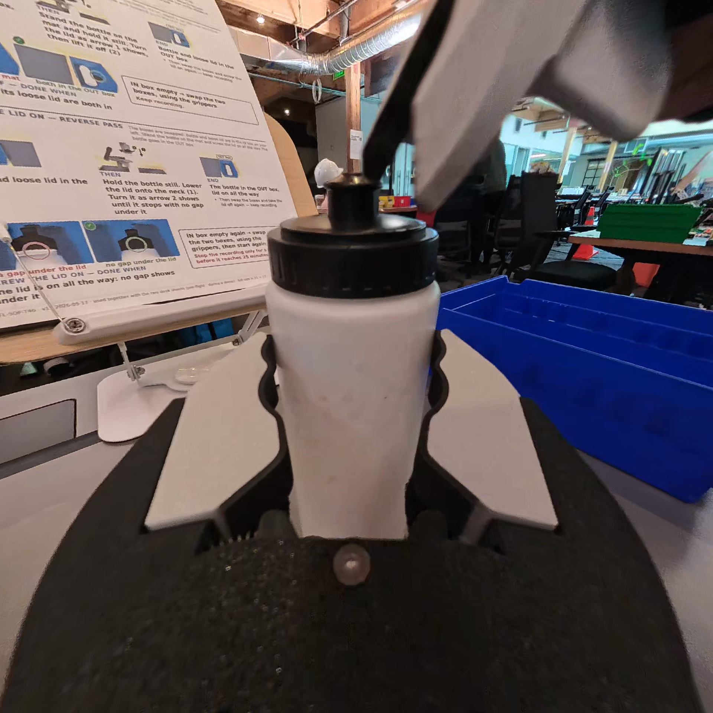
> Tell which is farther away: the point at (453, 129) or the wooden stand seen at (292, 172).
the wooden stand seen at (292, 172)
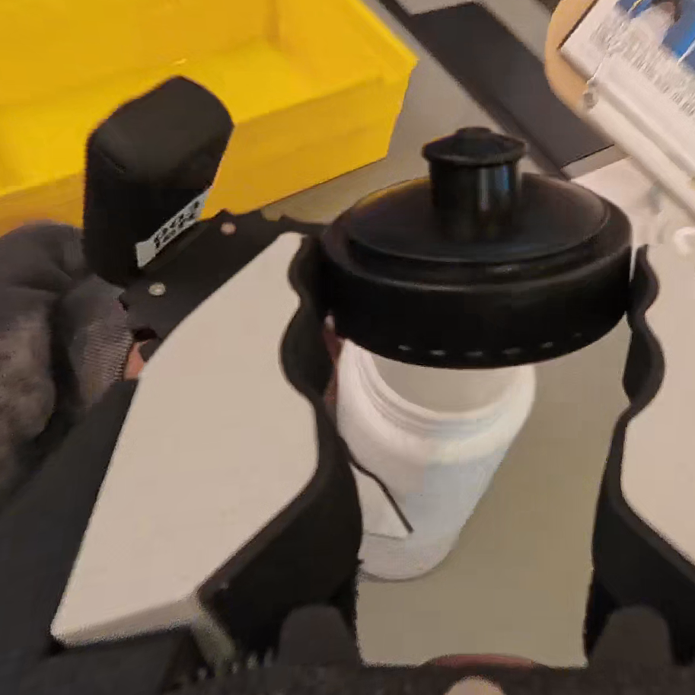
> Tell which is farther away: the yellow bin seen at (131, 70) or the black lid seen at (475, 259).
the yellow bin
